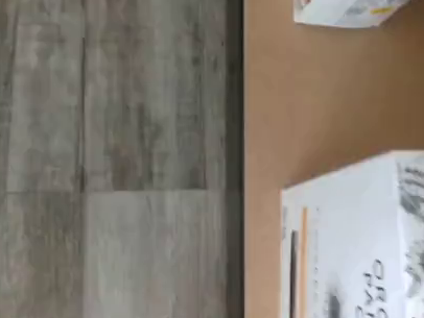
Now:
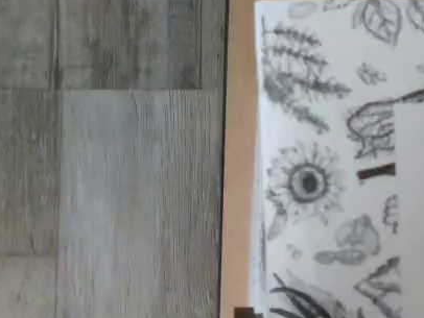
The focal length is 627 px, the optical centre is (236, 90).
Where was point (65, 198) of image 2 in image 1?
[88, 289]
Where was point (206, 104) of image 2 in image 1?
[209, 201]
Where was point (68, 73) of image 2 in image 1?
[92, 178]
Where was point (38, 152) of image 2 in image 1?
[64, 249]
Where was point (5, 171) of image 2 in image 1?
[34, 267]
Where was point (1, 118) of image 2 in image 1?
[31, 219]
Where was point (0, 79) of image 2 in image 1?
[31, 184]
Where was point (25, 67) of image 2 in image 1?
[54, 173]
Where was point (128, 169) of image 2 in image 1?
[144, 261]
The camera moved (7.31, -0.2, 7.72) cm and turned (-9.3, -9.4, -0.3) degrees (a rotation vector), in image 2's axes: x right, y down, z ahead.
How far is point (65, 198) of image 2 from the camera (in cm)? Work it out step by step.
Same point in image 1: (88, 289)
Lens distortion: small
Without the rotation = (88, 289) rotated by (9.3, 9.4, 0.3) degrees = (196, 178)
Shift in x = 196 - 65 = 131 px
Pixels from centre = 196 - 236 = -40 px
Depth = (focal length × move right - pixels from centre × move ahead) / shift = (627 × 7.31 - (-40) × 7.72) / 131 = (4583.37 - (-308.8)) / 131 = 4892.17 / 131 = 37.3 cm
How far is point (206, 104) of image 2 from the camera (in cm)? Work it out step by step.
Same point in image 1: (209, 201)
Lens distortion: small
Without the rotation = (209, 201) rotated by (9.3, 9.4, 0.3) degrees = (312, 98)
Shift in x = 312 - 206 = 106 px
Pixels from centre = 312 - 236 = 76 px
Depth = (focal length × move right - pixels from centre × move ahead) / shift = (627 × 7.31 - 76 × 7.72) / 106 = (4583.37 - 586.72) / 106 = 3996.65 / 106 = 37.7 cm
